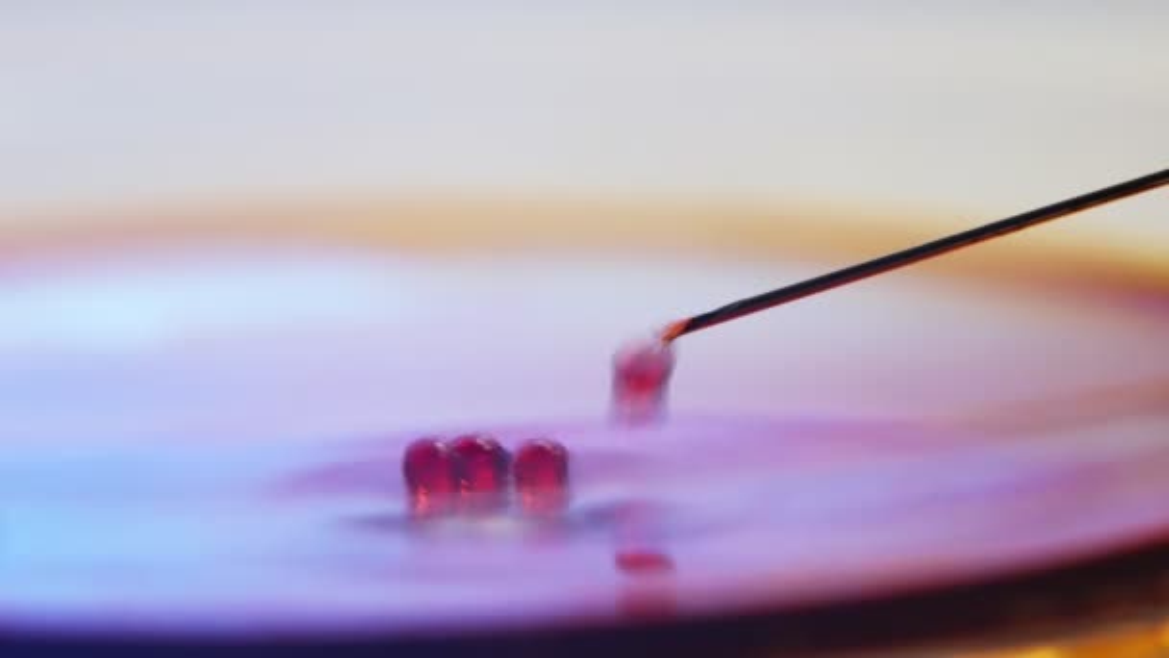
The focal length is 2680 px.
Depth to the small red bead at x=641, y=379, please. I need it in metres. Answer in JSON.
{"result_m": 0.136}
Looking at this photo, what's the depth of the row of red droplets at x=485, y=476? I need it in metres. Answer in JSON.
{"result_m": 0.126}
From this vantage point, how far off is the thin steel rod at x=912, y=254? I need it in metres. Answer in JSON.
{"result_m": 0.131}
